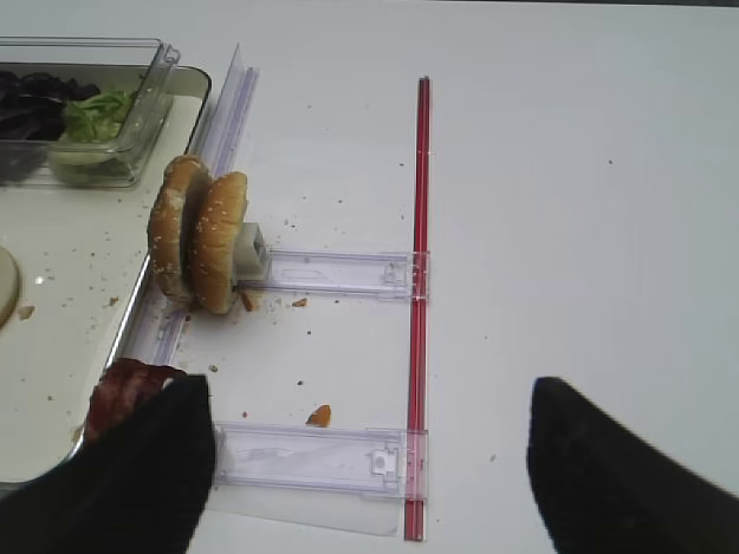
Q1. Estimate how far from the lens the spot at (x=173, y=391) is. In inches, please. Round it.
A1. Its depth is about 4 inches.

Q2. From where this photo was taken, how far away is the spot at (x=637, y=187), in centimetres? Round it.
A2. About 46 centimetres from the camera.

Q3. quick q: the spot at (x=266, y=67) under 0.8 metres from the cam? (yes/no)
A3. Yes.

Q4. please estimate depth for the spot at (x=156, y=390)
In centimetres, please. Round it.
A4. About 30 centimetres.

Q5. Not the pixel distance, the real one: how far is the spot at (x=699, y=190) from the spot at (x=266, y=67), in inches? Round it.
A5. Straight line: 16 inches.

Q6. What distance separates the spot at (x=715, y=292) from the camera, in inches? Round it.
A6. It's roughly 16 inches from the lens.

